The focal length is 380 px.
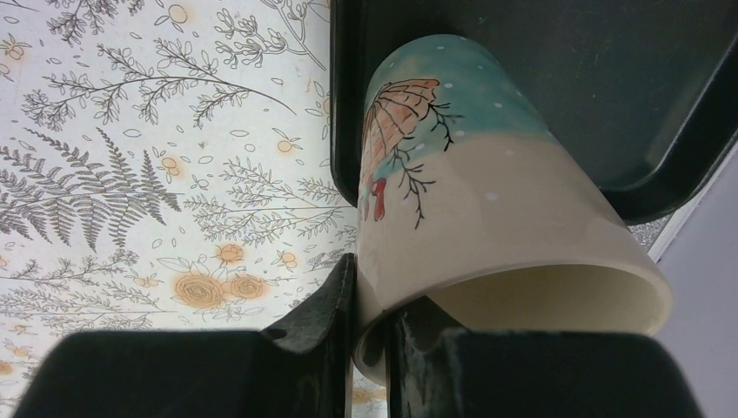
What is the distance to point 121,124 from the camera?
230 millimetres

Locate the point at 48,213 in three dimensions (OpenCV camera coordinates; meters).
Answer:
(-0.233, 0.000, 0.267)

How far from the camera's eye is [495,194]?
97 millimetres

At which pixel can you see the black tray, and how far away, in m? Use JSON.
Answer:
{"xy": [566, 86], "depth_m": 0.223}

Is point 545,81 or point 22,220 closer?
point 545,81

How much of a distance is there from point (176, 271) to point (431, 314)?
0.923ft

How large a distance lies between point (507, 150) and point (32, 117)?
0.274 m

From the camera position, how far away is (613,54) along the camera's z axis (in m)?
0.213

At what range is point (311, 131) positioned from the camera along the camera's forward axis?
236 millimetres

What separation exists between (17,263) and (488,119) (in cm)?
36.8

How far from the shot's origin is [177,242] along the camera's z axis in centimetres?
28.6

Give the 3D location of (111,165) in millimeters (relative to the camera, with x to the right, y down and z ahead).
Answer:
(-172, -32, 246)

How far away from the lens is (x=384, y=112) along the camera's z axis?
151mm

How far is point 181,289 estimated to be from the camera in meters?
0.318

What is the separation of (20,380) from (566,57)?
575mm

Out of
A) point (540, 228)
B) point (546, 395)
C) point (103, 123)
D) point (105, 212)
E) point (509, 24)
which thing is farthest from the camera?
point (105, 212)

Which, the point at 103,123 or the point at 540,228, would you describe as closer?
the point at 540,228

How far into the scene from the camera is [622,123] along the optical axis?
23.9 cm
